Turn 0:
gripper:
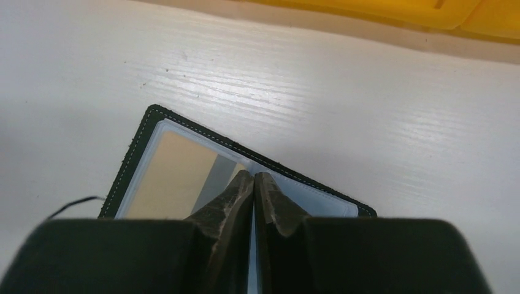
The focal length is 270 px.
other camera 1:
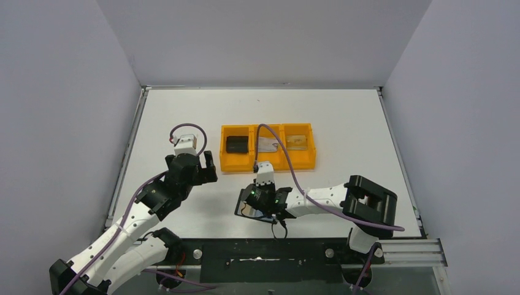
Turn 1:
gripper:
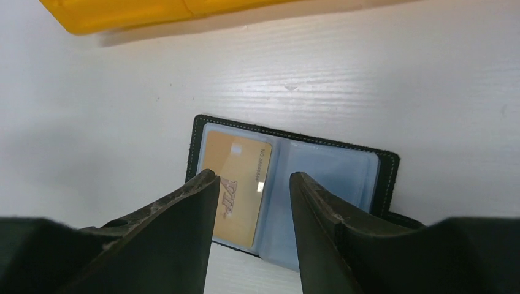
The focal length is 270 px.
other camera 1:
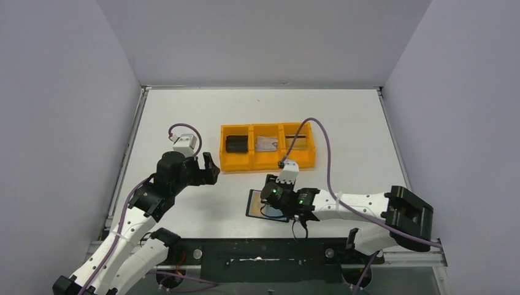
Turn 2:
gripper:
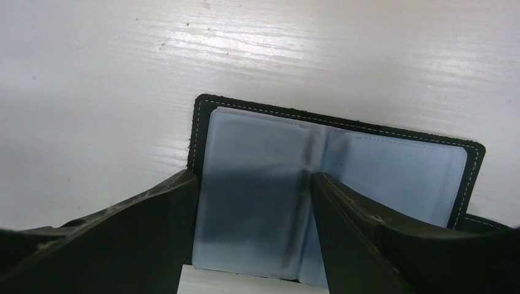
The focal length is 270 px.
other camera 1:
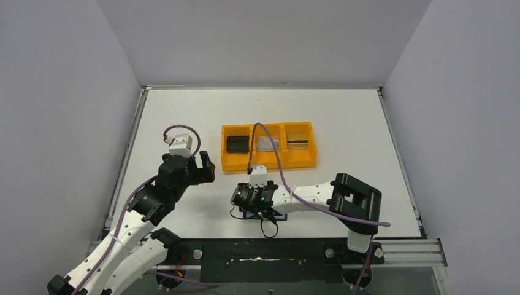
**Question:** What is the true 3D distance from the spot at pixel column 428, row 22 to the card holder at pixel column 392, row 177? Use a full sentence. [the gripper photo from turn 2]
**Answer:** The 3D distance between the spot at pixel column 428, row 22 and the card holder at pixel column 392, row 177 comes to 0.082 m.

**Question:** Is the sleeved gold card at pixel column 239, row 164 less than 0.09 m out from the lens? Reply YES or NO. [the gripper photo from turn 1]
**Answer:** NO.

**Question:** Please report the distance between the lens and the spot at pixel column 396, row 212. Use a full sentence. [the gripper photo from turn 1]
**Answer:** The image puts the spot at pixel column 396, row 212 at a depth of 0.184 m.

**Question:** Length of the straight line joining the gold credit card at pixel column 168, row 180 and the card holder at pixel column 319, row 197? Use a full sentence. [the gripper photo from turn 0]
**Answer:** From the gold credit card at pixel column 168, row 180 to the card holder at pixel column 319, row 197 it is 0.097 m.

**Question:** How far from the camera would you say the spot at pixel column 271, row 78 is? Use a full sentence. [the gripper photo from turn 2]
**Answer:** The spot at pixel column 271, row 78 sits 0.144 m from the camera.

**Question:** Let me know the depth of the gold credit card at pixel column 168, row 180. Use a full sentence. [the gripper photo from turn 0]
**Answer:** The gold credit card at pixel column 168, row 180 has a depth from the camera of 0.170 m.

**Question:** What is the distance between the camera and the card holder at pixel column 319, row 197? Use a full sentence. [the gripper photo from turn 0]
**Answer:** The range from the camera to the card holder at pixel column 319, row 197 is 0.168 m.

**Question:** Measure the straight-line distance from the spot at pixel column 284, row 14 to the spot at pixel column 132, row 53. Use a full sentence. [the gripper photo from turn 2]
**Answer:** The estimated distance from the spot at pixel column 132, row 53 to the spot at pixel column 284, row 14 is 0.086 m.

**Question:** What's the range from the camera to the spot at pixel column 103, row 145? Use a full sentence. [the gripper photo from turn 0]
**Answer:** Measured from the camera, the spot at pixel column 103, row 145 is 0.172 m away.

